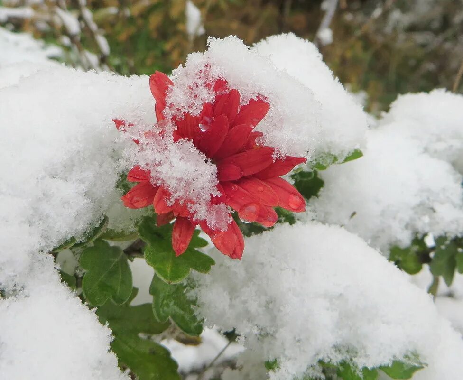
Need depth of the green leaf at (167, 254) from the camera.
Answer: 0.161 m
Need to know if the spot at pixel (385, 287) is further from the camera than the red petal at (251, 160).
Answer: yes
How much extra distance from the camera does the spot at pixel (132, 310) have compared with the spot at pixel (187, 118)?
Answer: 0.038 m
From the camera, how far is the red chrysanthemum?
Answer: 0.151 m
